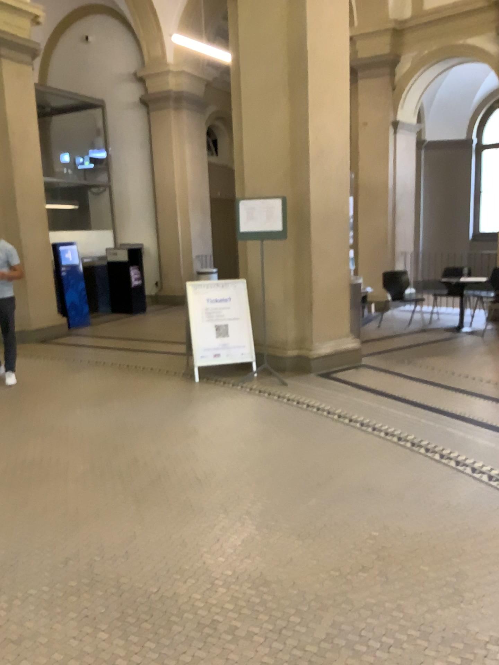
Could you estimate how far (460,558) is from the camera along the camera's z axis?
2.54 m

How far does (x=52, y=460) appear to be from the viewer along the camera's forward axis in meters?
3.82

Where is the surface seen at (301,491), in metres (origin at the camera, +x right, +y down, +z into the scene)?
(0.30, 0.93, 3.24)

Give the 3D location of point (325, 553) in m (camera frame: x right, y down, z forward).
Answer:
(0.35, 1.04, 2.61)

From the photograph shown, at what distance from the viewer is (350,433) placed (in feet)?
13.5

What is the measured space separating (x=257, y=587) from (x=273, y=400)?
259cm

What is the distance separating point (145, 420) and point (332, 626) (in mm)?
2692

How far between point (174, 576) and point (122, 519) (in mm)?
624

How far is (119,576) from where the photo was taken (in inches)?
98.4

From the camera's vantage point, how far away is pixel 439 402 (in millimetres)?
4695

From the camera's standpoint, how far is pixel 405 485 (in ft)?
10.7

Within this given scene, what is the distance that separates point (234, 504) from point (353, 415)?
1.66 meters

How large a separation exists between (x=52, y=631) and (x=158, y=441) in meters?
1.94

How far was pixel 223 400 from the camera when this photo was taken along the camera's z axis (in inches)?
196

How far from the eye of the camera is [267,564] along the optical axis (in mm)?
2545

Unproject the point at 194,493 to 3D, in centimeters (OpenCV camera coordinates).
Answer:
(-32, 95, 326)

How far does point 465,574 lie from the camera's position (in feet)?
7.97
